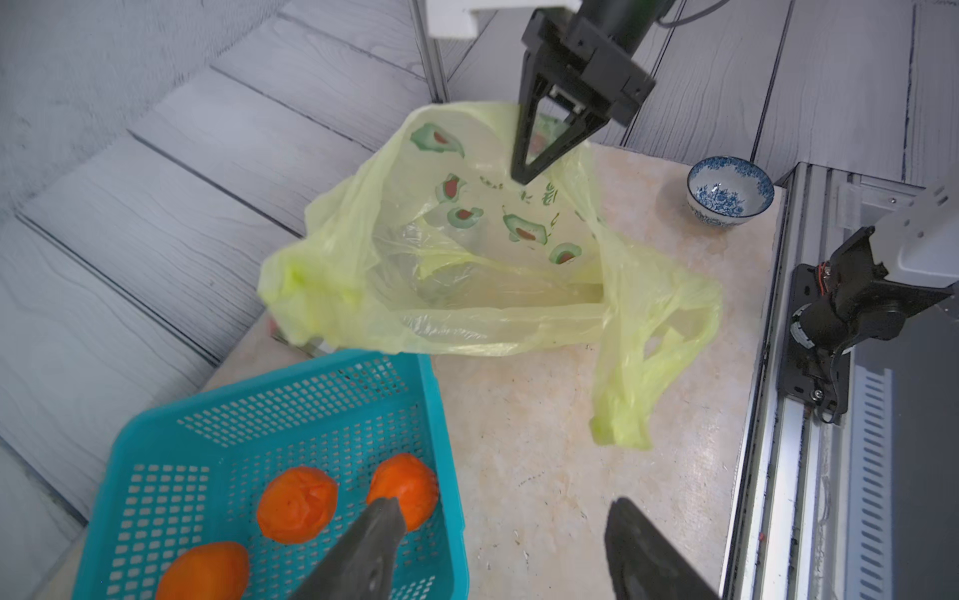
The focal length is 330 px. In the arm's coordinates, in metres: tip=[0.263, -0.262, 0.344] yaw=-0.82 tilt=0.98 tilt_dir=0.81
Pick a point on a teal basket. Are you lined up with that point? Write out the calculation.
Teal basket: pixel (312, 384)
Spot straight below the gripper: (518, 516)
Error right in the picture: about -0.230 m
Error up in the picture: about 0.124 m
Picture right, in the arm's axes = (cos(yaw), sin(yaw)) = (cos(-0.82), sin(-0.82)) = (0.682, -0.731)
Picture up, in the arm's axes = (-sin(yaw), cos(yaw)) = (0.731, 0.682)
Move = error right * picture right + error up * picture up = -0.230 * (0.682, -0.731) + 0.124 * (0.731, 0.682) = (-0.066, 0.253) m
Target = tip + move = (0.263, -0.262) + (-0.066, 0.253) = (0.197, -0.009) m
Length of the move = sqrt((-0.066)^2 + 0.253^2) = 0.261 m
Lined up (within 0.02 m)? 0.261 >= 0.02, so no
